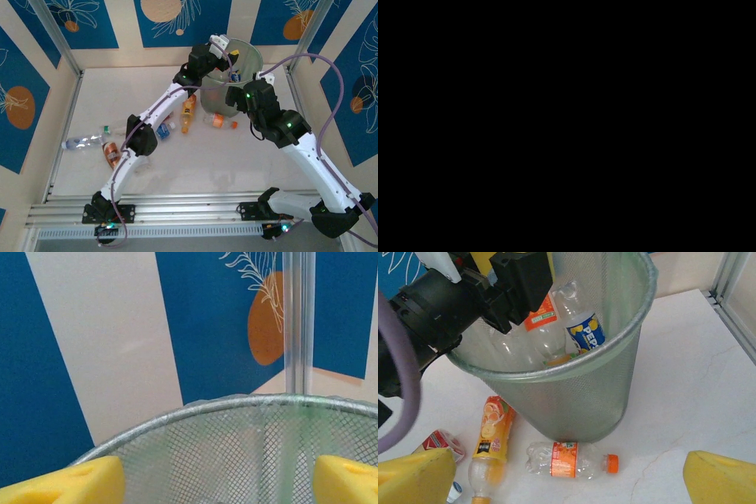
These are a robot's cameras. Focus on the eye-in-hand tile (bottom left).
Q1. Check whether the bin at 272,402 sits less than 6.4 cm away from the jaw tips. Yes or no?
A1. No

